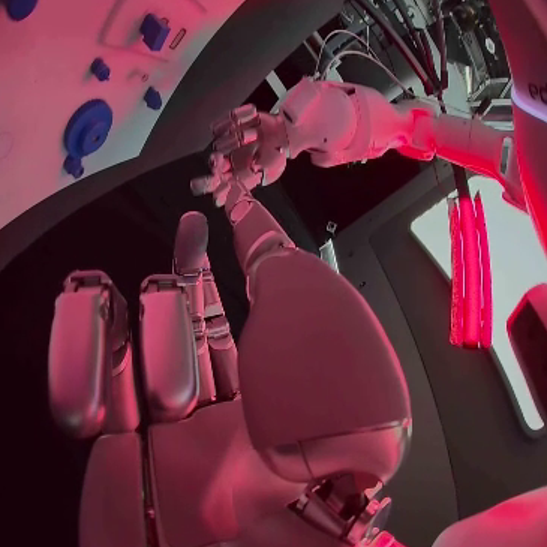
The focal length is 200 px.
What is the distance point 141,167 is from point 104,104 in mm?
245

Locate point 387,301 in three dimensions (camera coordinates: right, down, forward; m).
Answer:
(1.082, 0.206, 1.762)

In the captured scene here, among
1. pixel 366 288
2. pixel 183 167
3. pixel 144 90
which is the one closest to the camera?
pixel 144 90

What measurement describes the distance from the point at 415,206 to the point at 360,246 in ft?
2.814

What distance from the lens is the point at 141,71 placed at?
0.502 feet

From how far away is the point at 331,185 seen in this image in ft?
9.357

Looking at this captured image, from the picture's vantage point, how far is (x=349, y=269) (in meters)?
2.443

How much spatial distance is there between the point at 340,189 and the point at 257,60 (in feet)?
9.054

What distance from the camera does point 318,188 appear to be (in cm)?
289.4

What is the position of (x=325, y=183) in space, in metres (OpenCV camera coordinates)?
(0.786, -1.058, 2.855)

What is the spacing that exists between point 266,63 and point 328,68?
969 millimetres

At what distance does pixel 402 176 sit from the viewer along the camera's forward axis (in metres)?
2.593

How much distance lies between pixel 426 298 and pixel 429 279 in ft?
0.579

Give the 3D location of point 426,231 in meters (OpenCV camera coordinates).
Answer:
(1.595, -0.355, 1.783)

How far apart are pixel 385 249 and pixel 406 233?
29.9cm

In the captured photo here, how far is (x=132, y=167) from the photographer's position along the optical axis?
0.315 m

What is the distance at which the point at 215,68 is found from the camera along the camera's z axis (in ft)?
0.918

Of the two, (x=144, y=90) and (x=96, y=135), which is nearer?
(x=96, y=135)

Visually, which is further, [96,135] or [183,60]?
[183,60]

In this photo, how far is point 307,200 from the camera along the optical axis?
297.6cm

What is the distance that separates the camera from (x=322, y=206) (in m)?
3.004

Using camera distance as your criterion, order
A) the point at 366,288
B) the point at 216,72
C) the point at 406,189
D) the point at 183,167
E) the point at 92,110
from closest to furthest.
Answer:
the point at 92,110, the point at 216,72, the point at 183,167, the point at 366,288, the point at 406,189

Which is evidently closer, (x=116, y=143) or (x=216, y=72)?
(x=116, y=143)
